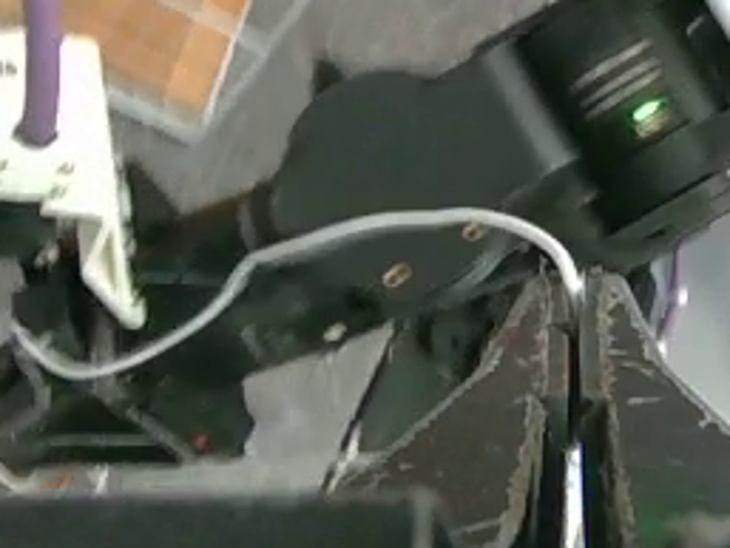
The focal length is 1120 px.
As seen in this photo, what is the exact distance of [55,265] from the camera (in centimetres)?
32.6

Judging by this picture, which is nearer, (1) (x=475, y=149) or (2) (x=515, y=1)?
(1) (x=475, y=149)

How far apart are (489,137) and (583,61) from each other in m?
0.06

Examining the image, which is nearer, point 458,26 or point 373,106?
point 373,106

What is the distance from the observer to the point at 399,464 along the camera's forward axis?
86 millimetres

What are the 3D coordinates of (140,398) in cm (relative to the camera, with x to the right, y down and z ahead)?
(-6.0, 3.4, 33.3)

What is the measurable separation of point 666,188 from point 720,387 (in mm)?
374

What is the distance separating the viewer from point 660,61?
0.31m

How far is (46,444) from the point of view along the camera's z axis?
1.270ft

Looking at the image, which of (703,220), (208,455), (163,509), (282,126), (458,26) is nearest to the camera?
(163,509)

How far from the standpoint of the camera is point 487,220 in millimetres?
267

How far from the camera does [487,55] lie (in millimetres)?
271

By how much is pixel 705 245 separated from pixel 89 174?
1.627 ft

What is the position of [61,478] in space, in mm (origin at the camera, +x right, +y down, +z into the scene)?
(-104, 71, 431)

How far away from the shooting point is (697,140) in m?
0.31

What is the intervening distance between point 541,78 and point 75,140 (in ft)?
0.41

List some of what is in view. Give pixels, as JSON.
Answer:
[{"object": "white cable", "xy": [410, 222]}]

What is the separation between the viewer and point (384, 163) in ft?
0.91
